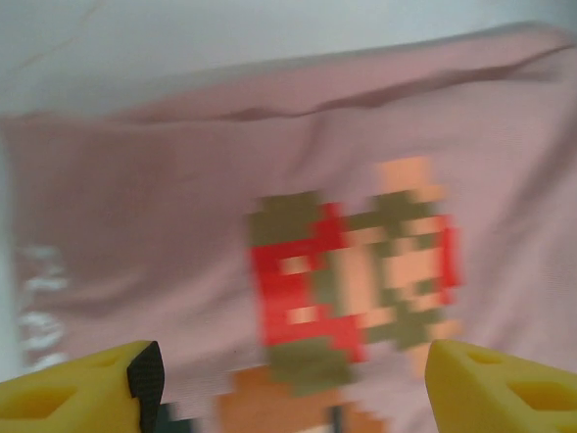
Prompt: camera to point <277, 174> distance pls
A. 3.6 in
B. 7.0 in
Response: B

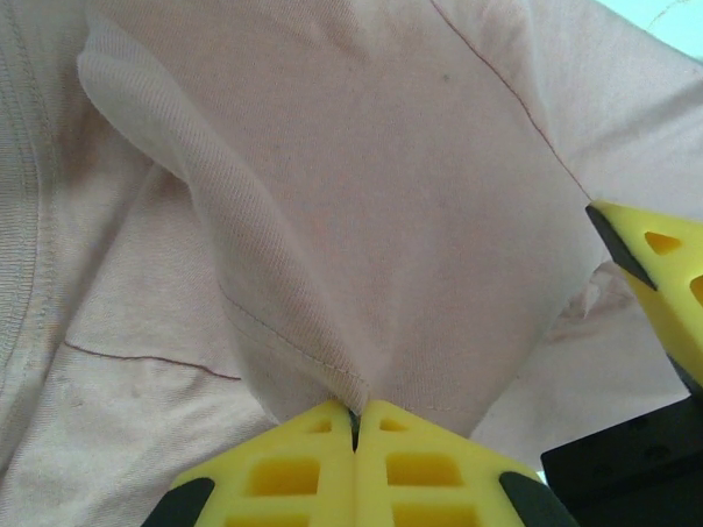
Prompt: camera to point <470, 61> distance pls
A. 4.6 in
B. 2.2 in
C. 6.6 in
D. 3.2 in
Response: C

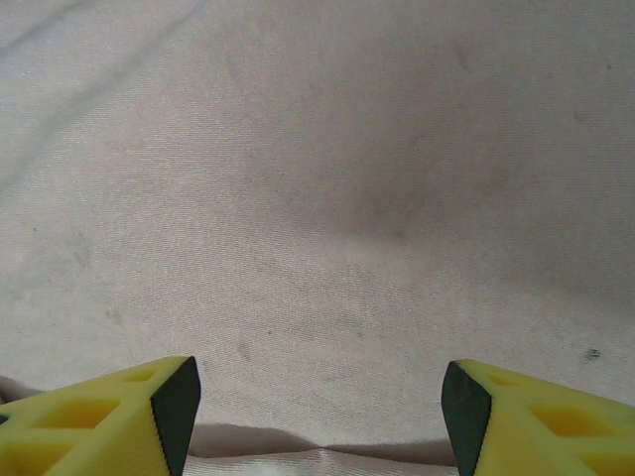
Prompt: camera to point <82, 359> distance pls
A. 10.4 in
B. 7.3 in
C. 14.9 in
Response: B

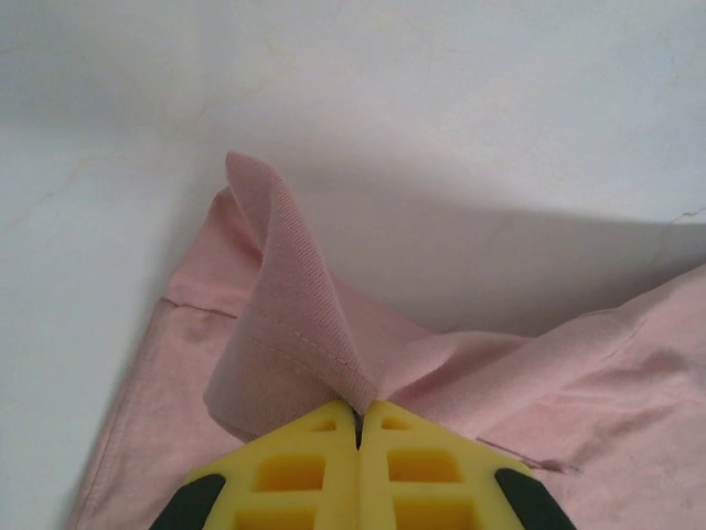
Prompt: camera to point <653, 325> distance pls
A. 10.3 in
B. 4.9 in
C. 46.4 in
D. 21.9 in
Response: A

